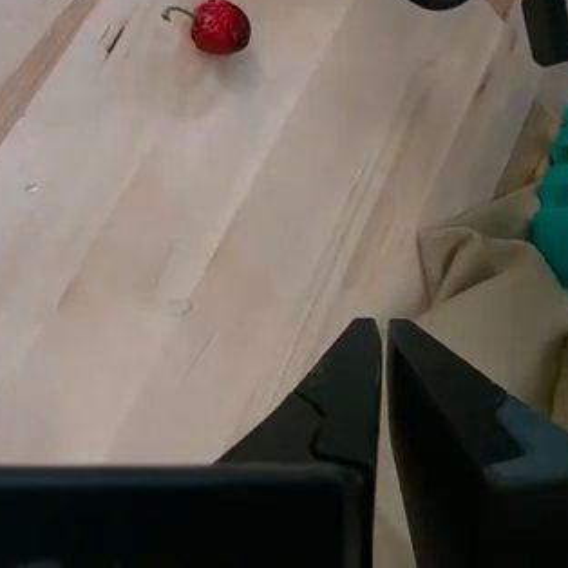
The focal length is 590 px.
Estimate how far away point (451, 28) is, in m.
0.319
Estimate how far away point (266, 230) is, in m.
0.259
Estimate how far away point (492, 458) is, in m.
0.060
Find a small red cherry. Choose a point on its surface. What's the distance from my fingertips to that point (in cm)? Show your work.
Where the fingertips would meet: at (392, 350), depth ~ 11.0 cm
Small red cherry: at (219, 31), depth ~ 22.9 cm
Ahead = object depth - fingertip depth = 22.9 - 11.0 = 11.9 cm
Right of the fingertips ~ -5.7 cm
Down from the fingertips ~ -10.4 cm
Total distance = sqrt(ahead**2 + right**2 + down**2) = sqrt(11.9**2 + (-5.7)**2 + (-10.4)**2) = 16.8 cm
